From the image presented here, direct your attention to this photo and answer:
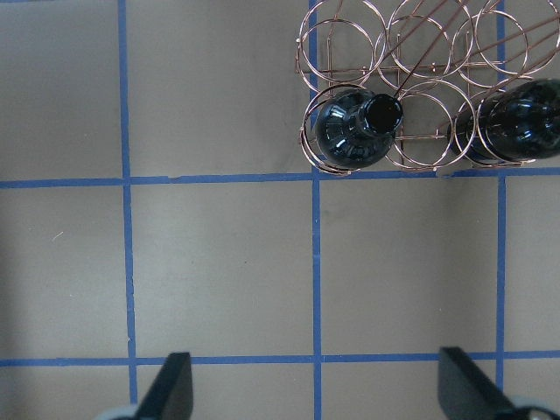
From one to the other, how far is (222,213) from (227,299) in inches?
4.44

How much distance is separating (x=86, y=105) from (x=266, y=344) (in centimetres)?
38.8

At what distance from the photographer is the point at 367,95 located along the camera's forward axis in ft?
1.135

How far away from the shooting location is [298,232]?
0.524m

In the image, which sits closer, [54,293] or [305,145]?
[305,145]

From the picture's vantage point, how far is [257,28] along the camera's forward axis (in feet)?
1.677

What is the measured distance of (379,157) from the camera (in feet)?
1.164

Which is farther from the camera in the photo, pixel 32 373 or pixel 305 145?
pixel 32 373

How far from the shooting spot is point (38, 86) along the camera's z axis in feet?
1.700

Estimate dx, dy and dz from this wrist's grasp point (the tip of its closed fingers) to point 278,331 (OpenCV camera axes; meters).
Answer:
(-0.020, 0.103, 0.371)

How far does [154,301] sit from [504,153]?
0.448 m

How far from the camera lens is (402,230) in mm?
521

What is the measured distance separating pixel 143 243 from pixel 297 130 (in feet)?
0.813

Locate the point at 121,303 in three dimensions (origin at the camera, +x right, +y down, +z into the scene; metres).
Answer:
(-0.216, 0.126, 0.532)

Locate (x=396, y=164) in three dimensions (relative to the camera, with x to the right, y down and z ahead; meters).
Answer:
(0.133, -0.051, 0.484)

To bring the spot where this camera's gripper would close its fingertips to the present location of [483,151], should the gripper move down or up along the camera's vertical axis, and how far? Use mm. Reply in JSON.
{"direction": "up", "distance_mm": 120}

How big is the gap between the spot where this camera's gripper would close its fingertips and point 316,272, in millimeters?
368

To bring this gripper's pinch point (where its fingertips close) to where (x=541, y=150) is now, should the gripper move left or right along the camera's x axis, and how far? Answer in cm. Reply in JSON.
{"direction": "right", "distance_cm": 22.2}

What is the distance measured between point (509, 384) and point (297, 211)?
14.23 inches

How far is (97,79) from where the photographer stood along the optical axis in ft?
1.695

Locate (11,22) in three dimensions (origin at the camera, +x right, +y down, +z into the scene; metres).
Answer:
(-0.351, -0.238, 0.514)

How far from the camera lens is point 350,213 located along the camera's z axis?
521 millimetres

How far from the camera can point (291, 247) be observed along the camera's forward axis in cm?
52.5

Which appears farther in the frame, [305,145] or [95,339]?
[95,339]

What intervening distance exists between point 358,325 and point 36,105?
50.5 cm
